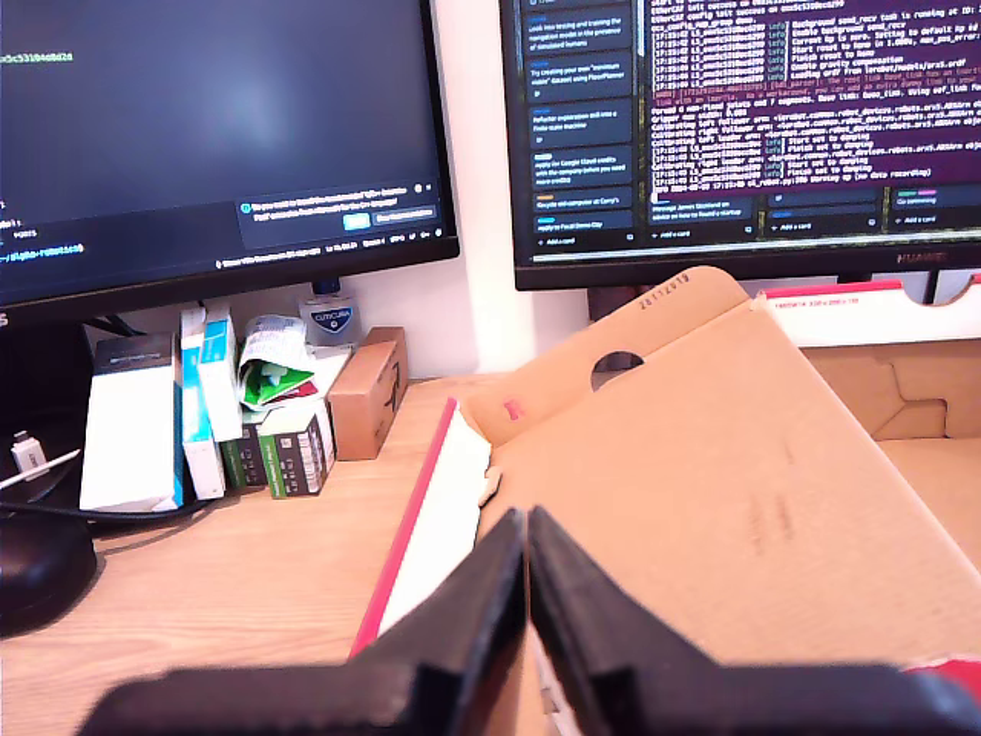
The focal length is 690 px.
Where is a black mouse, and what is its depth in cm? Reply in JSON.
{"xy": [39, 574], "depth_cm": 38.5}
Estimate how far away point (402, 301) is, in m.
0.619
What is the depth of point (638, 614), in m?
0.090
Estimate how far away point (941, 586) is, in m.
0.200
